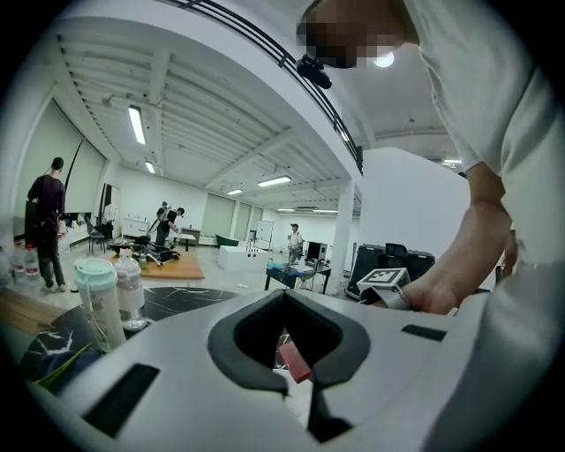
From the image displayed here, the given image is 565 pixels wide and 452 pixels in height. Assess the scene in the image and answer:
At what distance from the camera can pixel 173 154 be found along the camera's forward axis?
9.532 ft

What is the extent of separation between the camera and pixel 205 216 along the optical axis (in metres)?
5.495

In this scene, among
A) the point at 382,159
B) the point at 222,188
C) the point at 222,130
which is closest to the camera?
the point at 222,130

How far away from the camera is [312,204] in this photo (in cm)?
545.5

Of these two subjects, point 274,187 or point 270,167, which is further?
point 274,187

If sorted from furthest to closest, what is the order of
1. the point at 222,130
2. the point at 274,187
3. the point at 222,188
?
1. the point at 222,188
2. the point at 274,187
3. the point at 222,130

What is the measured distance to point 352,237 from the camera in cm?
517.9

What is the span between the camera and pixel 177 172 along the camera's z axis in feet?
13.848

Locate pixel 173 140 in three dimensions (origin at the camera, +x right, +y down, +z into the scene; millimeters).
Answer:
(-2552, -1988, 2270)

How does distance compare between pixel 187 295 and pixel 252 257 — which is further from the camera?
pixel 252 257

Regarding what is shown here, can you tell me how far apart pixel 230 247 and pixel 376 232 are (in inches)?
167.58

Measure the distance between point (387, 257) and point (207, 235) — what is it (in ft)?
20.870

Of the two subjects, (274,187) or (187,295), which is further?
(274,187)

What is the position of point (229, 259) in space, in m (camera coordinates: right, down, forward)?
(-1.537, 0.973, 3.664)

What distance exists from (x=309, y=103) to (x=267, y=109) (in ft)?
1.923

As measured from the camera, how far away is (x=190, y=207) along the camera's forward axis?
5.192m

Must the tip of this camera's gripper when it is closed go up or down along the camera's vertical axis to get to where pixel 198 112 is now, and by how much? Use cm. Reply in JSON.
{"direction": "up", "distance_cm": 187.1}

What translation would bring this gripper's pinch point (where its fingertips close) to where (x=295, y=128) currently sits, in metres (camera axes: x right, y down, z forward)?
(0.156, -1.341, 1.417)

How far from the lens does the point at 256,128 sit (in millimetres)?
1928

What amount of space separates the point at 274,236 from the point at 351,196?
4.686 m

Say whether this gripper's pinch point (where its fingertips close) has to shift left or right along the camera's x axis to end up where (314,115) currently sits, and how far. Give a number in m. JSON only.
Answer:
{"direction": "right", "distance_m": 0.422}

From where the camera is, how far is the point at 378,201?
2.992 meters

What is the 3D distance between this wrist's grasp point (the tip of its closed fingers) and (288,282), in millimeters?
1622

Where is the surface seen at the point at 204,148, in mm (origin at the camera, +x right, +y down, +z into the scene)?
(-1877, -1847, 2659)

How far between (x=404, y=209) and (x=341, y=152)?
7.200 ft

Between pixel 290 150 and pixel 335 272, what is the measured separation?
264.0cm

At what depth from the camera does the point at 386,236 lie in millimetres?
2800
